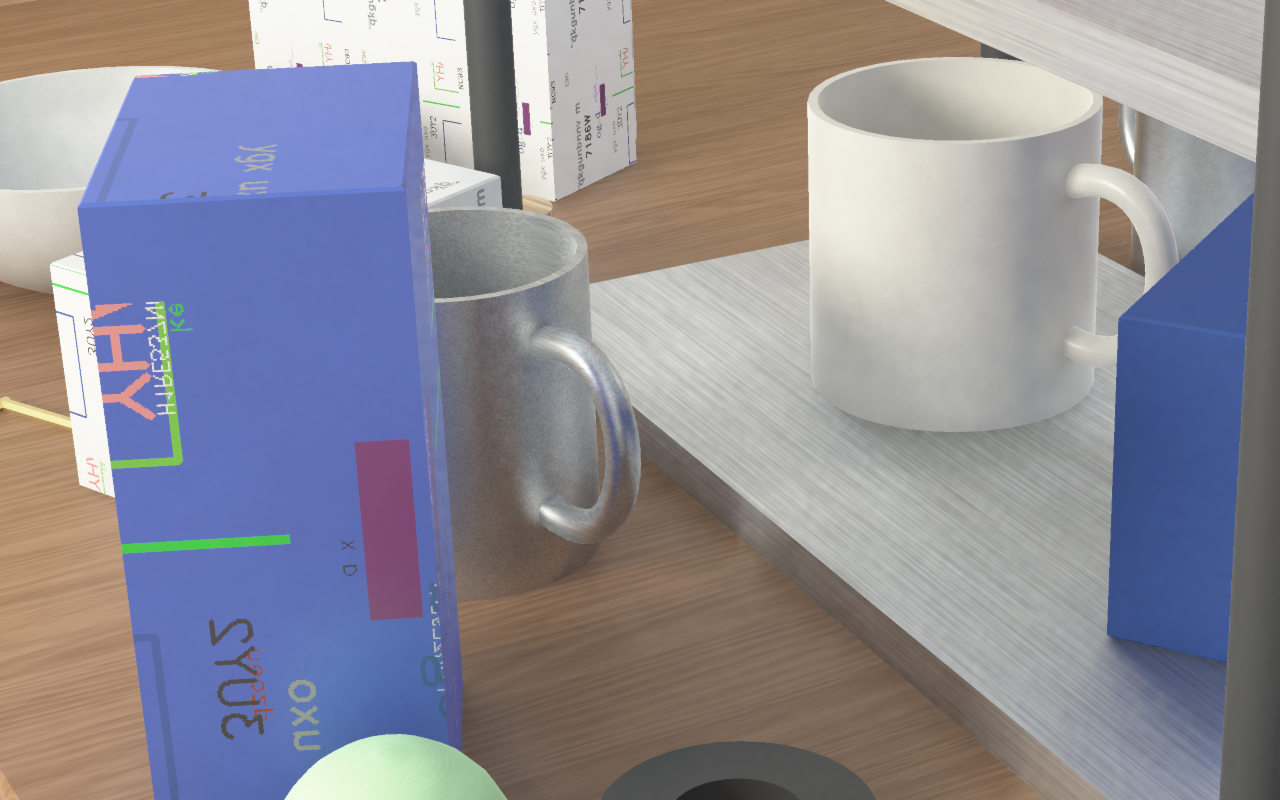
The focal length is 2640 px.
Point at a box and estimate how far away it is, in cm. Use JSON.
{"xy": [274, 419], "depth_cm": 57.8}
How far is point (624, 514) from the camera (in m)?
0.735
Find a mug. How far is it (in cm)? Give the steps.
Position in the image: (962, 242)
Edges: (809, 246), (1175, 241)
Size in the image = √((1175 − 809)² + (246 − 241)²) = 366 px
Real size ≈ 11.6 cm
Depth = focal length × real size / size in the image = 2640 × 11.6 / 366 = 83.7 cm
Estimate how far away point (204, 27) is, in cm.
135.2
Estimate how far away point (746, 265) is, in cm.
96.3
